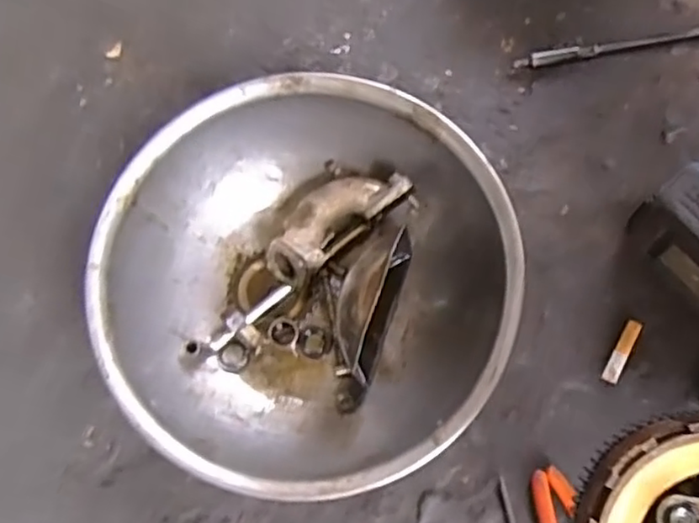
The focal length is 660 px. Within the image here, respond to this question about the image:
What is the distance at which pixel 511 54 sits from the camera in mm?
528

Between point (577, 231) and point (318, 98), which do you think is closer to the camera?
point (318, 98)

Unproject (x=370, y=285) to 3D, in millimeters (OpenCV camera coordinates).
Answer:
(14, 15, 416)

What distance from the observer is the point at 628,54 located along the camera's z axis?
52.3 centimetres

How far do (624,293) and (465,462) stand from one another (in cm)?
17.0

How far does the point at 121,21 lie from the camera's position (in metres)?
0.559

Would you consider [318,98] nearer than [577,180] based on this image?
Yes

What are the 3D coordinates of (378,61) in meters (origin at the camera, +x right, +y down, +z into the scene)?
(0.024, -0.158, 0.530)

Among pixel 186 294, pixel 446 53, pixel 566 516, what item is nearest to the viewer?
pixel 566 516

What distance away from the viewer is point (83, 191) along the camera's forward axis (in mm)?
514

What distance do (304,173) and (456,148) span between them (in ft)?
0.404

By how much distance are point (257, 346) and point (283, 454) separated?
8.6 centimetres

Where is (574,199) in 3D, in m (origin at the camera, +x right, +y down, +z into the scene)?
(0.174, -0.048, 0.500)

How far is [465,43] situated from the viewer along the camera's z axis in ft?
1.743

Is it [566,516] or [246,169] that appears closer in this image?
[566,516]

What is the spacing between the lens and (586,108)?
517 mm

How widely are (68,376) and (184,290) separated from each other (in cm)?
10.1

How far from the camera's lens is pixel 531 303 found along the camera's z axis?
18.95 inches

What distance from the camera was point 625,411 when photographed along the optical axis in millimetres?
449

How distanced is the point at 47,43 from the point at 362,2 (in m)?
0.252

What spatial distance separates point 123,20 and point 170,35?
0.131ft

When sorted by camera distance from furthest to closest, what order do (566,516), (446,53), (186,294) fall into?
(446,53)
(186,294)
(566,516)

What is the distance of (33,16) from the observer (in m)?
0.556
